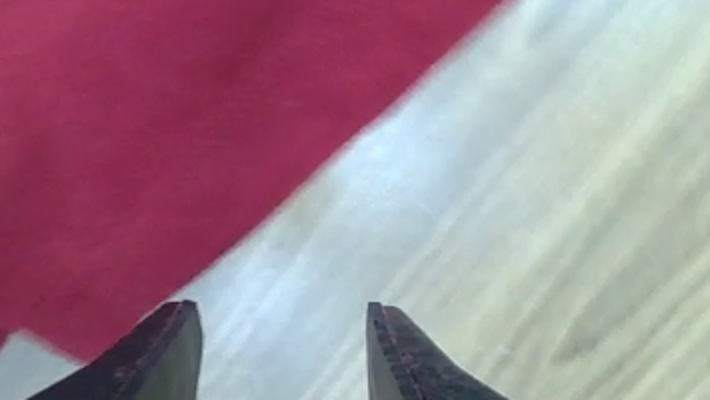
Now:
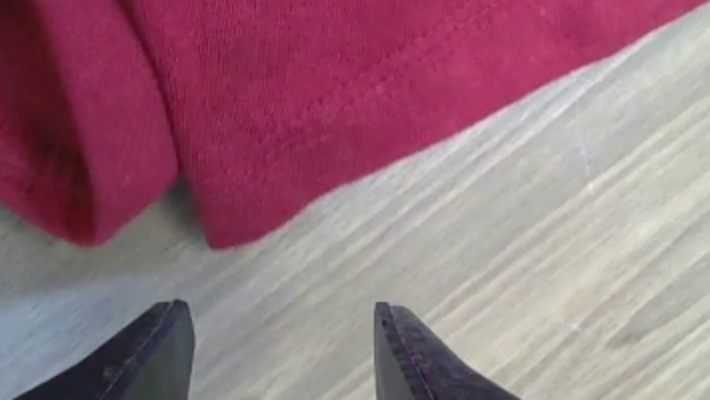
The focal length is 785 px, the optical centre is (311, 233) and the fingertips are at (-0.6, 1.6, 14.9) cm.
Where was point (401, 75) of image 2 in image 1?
[168, 198]
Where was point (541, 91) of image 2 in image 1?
[334, 160]
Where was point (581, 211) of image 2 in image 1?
[446, 247]
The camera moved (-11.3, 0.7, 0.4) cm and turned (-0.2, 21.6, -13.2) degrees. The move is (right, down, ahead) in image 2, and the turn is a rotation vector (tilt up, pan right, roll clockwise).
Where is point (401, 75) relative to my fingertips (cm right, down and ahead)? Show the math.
In image 1: (168, 198)
Lens distortion: small
Without the rotation = (168, 198) rotated by (0.2, -21.6, 13.2) degrees = (-160, 115)
Shift in x = -160 - 401 = -561 px
Pixels from centre = -160 - 311 = -471 px
Depth = (focal length * move right - pixels from centre * move ahead) / shift = (785 * (-11.3) - (-471) * 0.4) / (-561) = (-8870.5 - (-188.4)) / (-561) = -8682.1 / (-561) = 15.5 cm
Right of the camera = (x - centre x) * depth / focal length = (401 - 311) * 15.5 / 785 = 1.8 cm
Down from the camera = (y - centre y) * depth / focal length = (75 - 233) * 15.5 / 785 = -3.1 cm
From the fingertips = (right, down, depth) - fingertips = (1.8, -3.1, 15.5) - (-0.6, 1.6, 14.9) = (2.4, -4.7, 0.6) cm
Between the fingers? no
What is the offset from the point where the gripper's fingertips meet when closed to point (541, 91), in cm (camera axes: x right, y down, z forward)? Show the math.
In image 1: (334, 160)
Lens distortion: small
Without the rotation = (334, 160) rotated by (0.2, -21.6, 13.2) degrees = (47, 125)
Shift in x = 47 - 541 = -494 px
Pixels from centre = 47 - 311 = -264 px
Depth = (focal length * move right - pixels from centre * move ahead) / shift = (785 * (-11.3) - (-264) * 0.4) / (-494) = (-8870.5 - (-105.6)) / (-494) = -8764.9 / (-494) = 17.7 cm
Right of the camera = (x - centre x) * depth / focal length = (541 - 311) * 17.7 / 785 = 5.2 cm
Down from the camera = (y - centre y) * depth / focal length = (91 - 233) * 17.7 / 785 = -3.2 cm
From the fingertips = (right, down, depth) - fingertips = (5.2, -3.2, 17.7) - (-0.6, 1.6, 14.9) = (5.8, -4.8, 2.8) cm
Between the fingers? no
